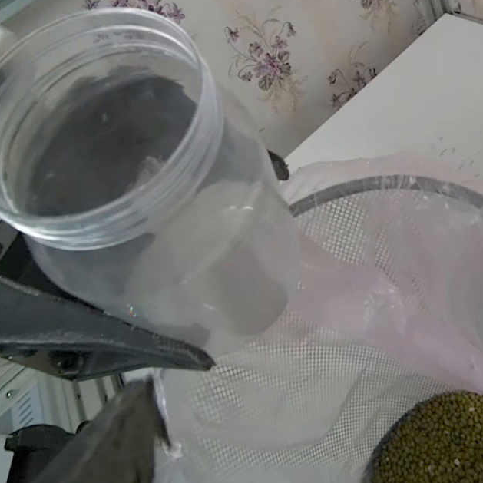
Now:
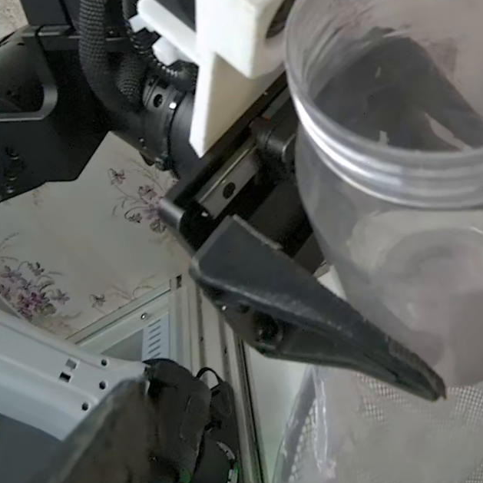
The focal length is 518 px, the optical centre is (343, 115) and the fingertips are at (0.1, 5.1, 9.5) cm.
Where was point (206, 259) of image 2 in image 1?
out of view
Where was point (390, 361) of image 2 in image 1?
[162, 353]
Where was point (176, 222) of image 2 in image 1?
out of view
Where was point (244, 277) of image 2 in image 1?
[15, 328]
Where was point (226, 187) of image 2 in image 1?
out of view
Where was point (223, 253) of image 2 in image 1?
out of view
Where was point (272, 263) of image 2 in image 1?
[39, 308]
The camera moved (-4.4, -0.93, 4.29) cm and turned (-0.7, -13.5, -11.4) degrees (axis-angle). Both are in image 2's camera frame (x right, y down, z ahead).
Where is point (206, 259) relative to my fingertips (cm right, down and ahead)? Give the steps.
Same point in image 1: out of view, so can't triangulate
Depth ≈ 15.9 cm
Right of the camera ≈ -4.2 cm
Down from the camera ≈ 4.2 cm
Offset = (right, down, depth) - fingertips = (-4.2, 4.2, 15.9) - (0.1, 5.1, 9.5) = (-4.3, -0.9, 6.4) cm
Between the fingers? no
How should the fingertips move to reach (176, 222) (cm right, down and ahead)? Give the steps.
Same point in image 1: out of view, so can't triangulate
Depth ≈ 17.4 cm
Right of the camera ≈ -5.6 cm
Down from the camera ≈ 3.4 cm
Offset = (right, down, depth) - fingertips = (-5.6, 3.4, 17.4) - (0.1, 5.1, 9.5) = (-5.7, -1.7, 7.9) cm
Between the fingers? no
